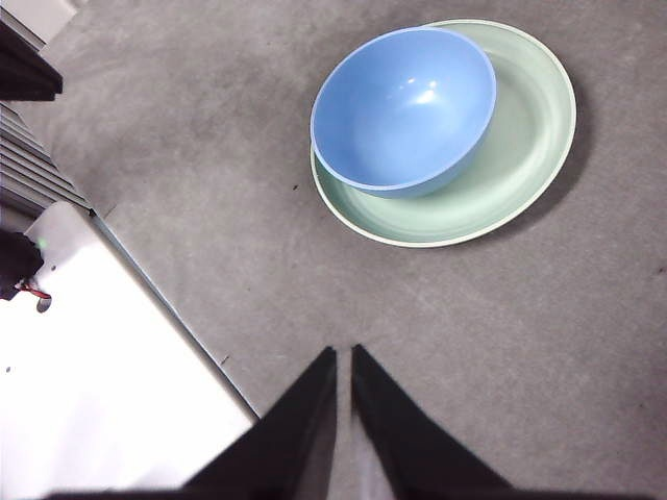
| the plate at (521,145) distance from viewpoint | 35 centimetres |
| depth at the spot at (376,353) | 34 centimetres |
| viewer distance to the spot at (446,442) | 8 centimetres |
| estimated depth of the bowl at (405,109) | 39 centimetres |
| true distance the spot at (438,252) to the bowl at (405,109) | 13 centimetres |
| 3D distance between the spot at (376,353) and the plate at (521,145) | 19 centimetres |
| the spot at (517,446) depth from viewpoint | 29 centimetres |
